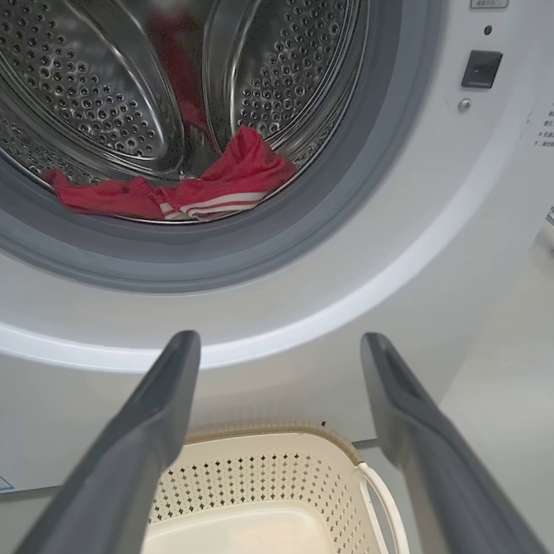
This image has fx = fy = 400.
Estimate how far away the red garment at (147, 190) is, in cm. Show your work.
Actual size ≈ 17.1 cm
Endpoints: (70, 208), (286, 159)
Size in the image = √((286 - 70)² + (208 - 159)²) = 221 px
Distance = focal length · actual size / size in the image = 400 · 17.1 / 221 = 31.0 cm
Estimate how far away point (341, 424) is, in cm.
46.3
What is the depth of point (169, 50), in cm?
48.3
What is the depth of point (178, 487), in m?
0.406
